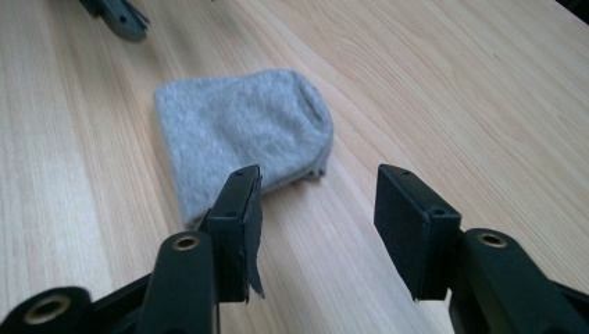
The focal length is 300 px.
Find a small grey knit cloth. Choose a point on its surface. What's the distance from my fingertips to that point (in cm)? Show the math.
Where the fingertips would meet: at (317, 184), depth ≈ 11.2 cm
Small grey knit cloth: at (242, 121), depth ≈ 15.2 cm
Forward = object depth − fingertip depth = 15.2 − 11.2 = 4.0 cm
Right of the fingertips ≈ -3.5 cm
Down from the fingertips ≈ -2.9 cm
Distance = √(forward² + right² + down²) = √(4.0² + (-3.5)² + (-2.9)²) = 6.1 cm
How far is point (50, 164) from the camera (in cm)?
14.6
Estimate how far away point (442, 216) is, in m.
0.068
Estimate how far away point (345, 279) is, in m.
0.146
